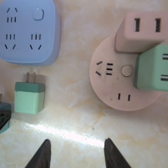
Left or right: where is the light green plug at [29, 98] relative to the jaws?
left
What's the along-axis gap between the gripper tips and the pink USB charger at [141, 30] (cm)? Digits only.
5
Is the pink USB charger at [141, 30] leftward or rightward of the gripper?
right
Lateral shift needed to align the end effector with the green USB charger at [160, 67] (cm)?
8 to the right
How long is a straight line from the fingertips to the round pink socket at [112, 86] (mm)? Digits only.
87
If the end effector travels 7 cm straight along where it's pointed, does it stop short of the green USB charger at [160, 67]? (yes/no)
No
